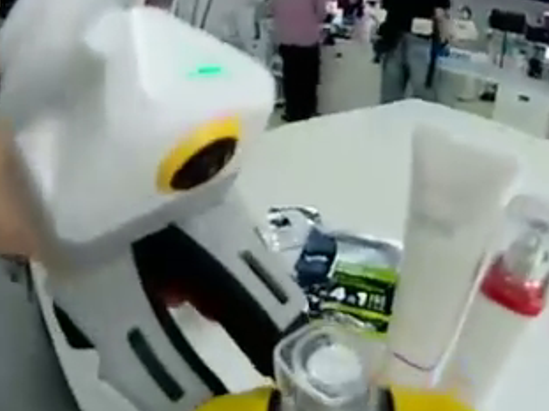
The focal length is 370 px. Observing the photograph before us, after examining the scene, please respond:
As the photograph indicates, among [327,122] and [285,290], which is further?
[327,122]

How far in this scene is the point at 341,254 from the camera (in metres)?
0.39

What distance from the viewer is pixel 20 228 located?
0.366 ft

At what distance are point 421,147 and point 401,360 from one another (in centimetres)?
14.8

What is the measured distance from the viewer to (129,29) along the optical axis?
8.4cm

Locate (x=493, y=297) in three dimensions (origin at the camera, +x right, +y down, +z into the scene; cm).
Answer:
(11.0, 4.6, 16.0)

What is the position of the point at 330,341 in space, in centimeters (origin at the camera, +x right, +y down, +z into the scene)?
(1.6, 3.9, 10.1)

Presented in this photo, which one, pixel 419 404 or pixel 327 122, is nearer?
pixel 419 404

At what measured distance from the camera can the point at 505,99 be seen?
1921 millimetres

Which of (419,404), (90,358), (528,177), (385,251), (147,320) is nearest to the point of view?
(419,404)

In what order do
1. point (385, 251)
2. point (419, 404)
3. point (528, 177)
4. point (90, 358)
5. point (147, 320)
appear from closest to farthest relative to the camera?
point (419, 404) < point (147, 320) < point (90, 358) < point (385, 251) < point (528, 177)

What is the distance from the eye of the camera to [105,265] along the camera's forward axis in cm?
11.0

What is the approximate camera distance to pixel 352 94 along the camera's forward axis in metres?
2.90

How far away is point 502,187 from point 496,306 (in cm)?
6.1

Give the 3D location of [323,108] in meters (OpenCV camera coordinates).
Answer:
(0.421, -0.866, 3.197)

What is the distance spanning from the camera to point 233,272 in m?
0.14

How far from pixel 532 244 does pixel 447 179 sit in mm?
55

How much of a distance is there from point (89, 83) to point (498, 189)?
0.17 metres

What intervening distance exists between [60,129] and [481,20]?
19.154 ft

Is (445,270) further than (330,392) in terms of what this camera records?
Yes

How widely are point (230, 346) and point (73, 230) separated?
22.8 centimetres

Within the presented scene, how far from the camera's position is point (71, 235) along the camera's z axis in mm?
89

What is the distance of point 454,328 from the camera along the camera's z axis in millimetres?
191
